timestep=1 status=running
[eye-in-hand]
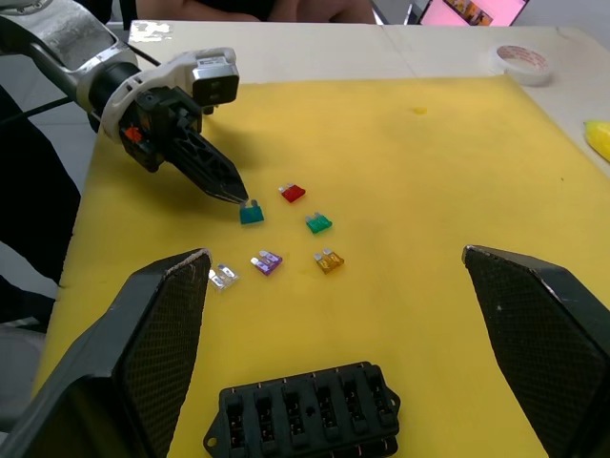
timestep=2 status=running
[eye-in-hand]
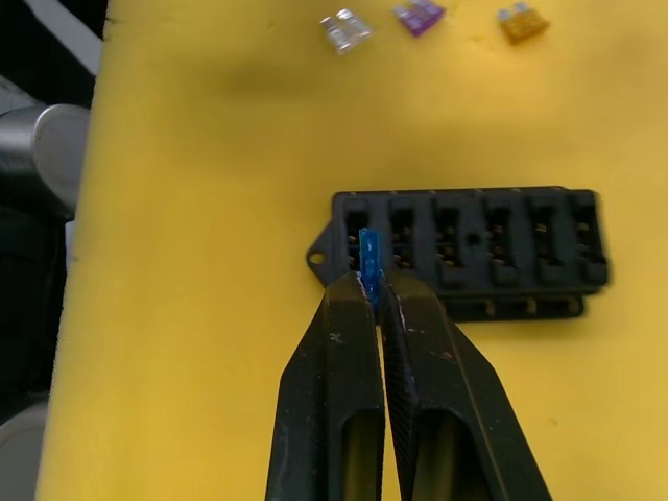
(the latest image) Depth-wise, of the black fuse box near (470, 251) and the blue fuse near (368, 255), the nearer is the blue fuse.
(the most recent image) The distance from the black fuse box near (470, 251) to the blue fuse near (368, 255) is 4.4 cm.
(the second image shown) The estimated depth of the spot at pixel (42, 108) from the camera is 32.3 cm.
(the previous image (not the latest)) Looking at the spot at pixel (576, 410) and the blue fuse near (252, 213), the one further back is the blue fuse near (252, 213).
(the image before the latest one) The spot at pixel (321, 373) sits 23.2 cm from the camera.
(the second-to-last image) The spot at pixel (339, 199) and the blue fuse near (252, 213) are 8.3 cm apart.
